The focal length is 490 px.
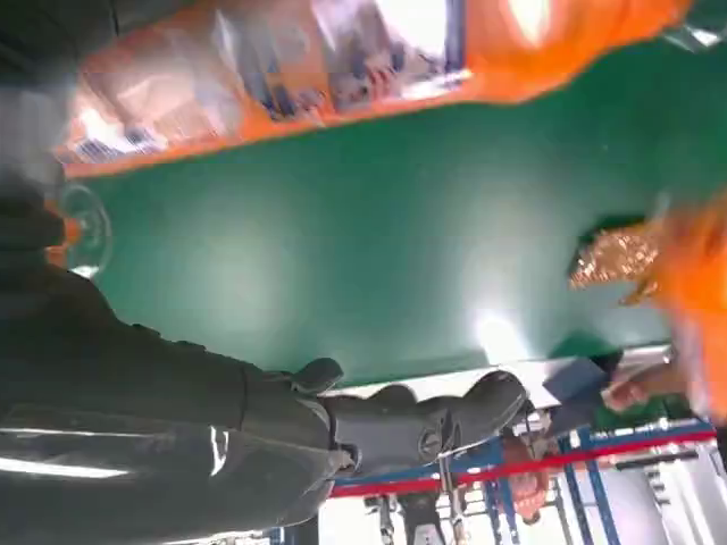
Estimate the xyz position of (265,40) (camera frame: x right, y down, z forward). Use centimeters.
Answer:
(-3.3, -7.9, 17.0)

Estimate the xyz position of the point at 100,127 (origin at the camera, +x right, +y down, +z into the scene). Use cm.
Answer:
(-9.5, -5.3, 18.5)

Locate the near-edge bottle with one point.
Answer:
(372, 56)

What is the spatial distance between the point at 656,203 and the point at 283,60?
377 mm

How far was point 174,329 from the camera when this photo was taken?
0.54m

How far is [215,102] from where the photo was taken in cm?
18.5

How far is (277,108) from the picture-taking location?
192mm

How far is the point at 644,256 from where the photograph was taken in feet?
1.66

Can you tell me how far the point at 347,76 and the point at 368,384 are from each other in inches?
27.86

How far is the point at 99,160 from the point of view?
0.20 metres

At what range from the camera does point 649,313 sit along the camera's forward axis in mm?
697

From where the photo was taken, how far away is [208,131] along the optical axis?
7.66 inches

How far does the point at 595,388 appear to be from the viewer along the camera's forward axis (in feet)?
3.19
